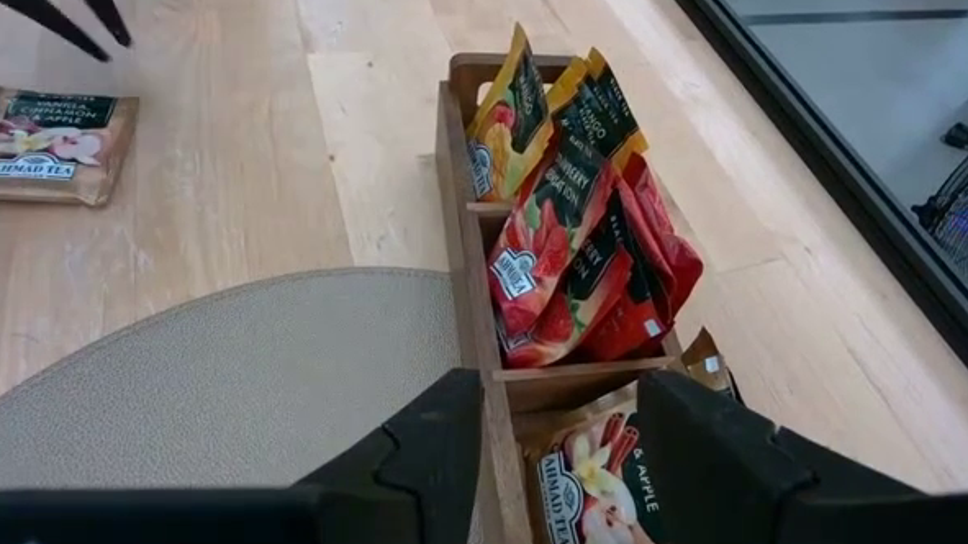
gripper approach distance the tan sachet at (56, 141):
18 cm
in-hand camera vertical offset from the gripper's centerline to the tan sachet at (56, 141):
3 cm up
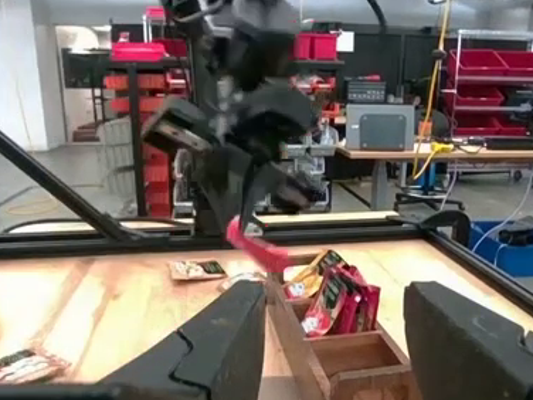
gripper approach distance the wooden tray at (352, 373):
17 cm
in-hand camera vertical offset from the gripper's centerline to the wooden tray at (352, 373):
17 cm down
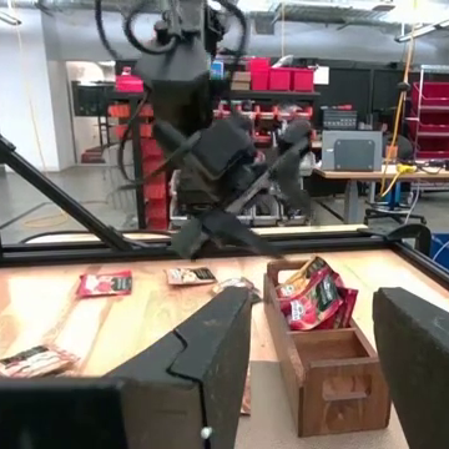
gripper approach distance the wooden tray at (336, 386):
17 cm
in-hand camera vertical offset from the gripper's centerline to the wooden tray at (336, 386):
18 cm down
